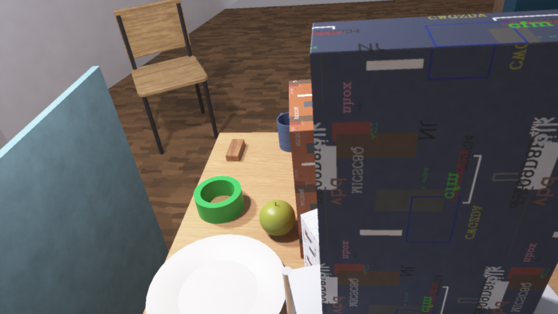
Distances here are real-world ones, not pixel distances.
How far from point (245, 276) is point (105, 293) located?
1.922 ft

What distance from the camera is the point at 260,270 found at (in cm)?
78.1

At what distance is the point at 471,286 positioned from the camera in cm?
38.5

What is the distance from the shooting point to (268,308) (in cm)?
71.1

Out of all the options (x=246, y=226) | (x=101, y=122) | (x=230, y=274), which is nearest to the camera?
(x=230, y=274)

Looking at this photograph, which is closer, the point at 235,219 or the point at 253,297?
the point at 253,297

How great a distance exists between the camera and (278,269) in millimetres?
770

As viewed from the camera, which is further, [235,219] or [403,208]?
[235,219]

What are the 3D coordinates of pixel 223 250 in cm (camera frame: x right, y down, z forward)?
(-11.1, 18.6, 82.6)

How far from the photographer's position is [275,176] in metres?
1.014

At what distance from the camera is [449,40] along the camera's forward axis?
0.260m

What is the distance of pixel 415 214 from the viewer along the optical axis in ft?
1.110

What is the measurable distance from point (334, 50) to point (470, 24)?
0.096 metres

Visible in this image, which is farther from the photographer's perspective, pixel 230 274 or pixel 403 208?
pixel 230 274

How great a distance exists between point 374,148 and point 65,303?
96.4cm

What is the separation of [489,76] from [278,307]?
555mm

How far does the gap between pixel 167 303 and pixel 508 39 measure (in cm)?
67.9

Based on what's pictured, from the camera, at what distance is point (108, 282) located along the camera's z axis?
1.169 m

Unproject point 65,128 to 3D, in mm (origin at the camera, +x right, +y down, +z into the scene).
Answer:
(-506, -67, 988)

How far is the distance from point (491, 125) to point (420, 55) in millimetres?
74

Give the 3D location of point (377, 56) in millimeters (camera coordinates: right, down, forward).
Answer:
(61, -63, 261)

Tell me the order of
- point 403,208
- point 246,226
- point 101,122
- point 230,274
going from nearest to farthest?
point 403,208, point 230,274, point 246,226, point 101,122

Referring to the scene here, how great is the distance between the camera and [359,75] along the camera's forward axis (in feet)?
0.884
